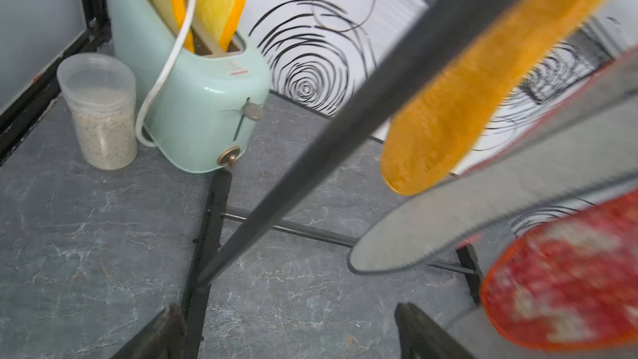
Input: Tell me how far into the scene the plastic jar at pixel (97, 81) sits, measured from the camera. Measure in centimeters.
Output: 26
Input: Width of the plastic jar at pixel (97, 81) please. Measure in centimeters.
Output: 7
